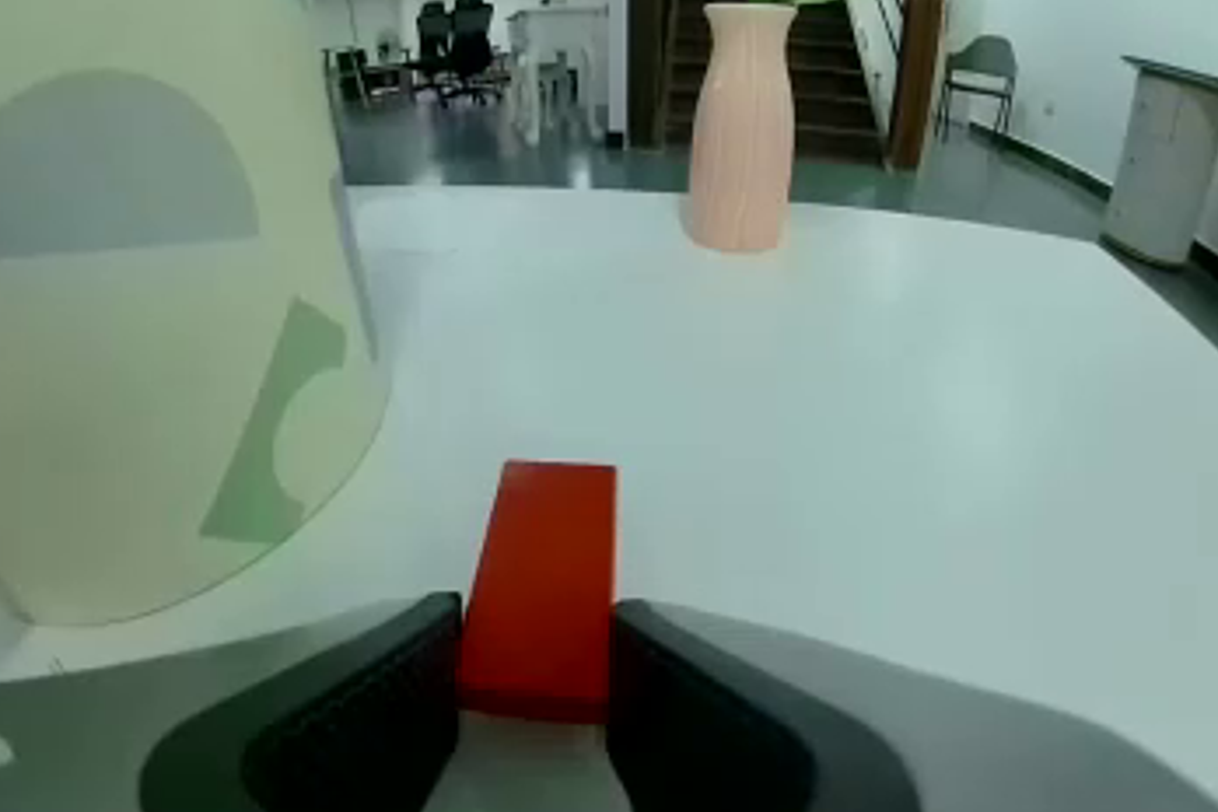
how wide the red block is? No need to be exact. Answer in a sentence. The estimated width of the red block is 30 mm.
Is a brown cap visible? No.
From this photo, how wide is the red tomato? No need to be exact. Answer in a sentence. I don't see the red tomato anywhere in the frame.
